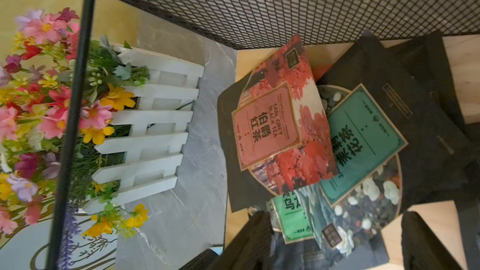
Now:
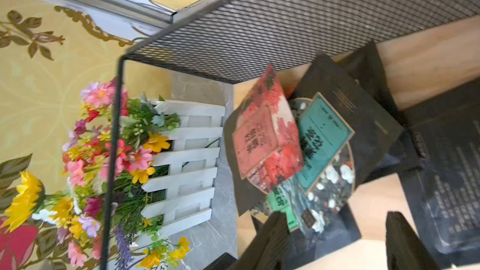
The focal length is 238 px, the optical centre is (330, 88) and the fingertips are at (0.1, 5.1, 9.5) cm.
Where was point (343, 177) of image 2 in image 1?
[386, 195]
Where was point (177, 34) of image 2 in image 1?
out of view
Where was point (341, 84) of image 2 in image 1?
[393, 80]
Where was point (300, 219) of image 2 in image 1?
[320, 234]
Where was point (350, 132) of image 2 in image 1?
[401, 142]
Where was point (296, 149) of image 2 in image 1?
[325, 151]
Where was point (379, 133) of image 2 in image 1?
[443, 152]
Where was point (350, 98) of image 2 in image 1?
[405, 99]
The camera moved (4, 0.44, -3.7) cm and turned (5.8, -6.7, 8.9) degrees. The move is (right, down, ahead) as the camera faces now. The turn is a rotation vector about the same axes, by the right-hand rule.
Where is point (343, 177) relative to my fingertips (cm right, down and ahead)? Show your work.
Same point in image 1: (386, 195)
Lens distortion: small
With the camera's turn undone = (386, 195) rotated by (-5.8, 6.7, -8.9) degrees = (440, 217)
Shift in x = 440 - 343 = 97 px
Pixels from centre = 440 - 330 = 110 px
Depth = (focal length * move right - pixels from centre * move ahead) / shift = (238 * 4 - 110 * (-3.7)) / 97 = (952 - (-407)) / 97 = 1359 / 97 = 14.0 cm
Right of the camera ~ 0.7 cm
Down from the camera ~ 4.9 cm
Offset = (right, down, depth) - fingertips = (0.7, 4.9, 14.0) - (0.1, 5.1, 9.5) = (0.6, -0.2, 4.5) cm
Between the fingers? no
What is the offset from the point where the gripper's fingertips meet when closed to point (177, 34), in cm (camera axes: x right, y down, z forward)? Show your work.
Same point in image 1: out of view, so can't triangulate
Estimated depth ~ 13.1 cm
Right of the camera ~ -8.5 cm
Down from the camera ~ -2.8 cm
Offset = (right, down, depth) - fingertips = (-8.5, -2.8, 13.1) - (0.1, 5.1, 9.5) = (-8.6, -7.9, 3.6) cm
Between the fingers? no
